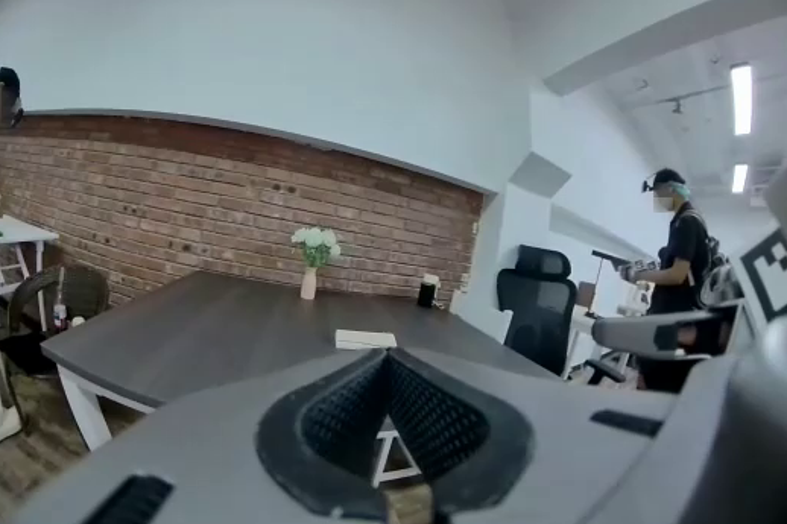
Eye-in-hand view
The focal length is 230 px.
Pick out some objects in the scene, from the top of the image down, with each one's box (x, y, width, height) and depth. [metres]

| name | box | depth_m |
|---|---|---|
| white flower bouquet | [292, 226, 48, 43] | 0.821 |
| black office chair | [497, 245, 127, 139] | 1.062 |
| pink vase | [301, 267, 17, 32] | 0.888 |
| white book | [336, 330, 61, 19] | 0.563 |

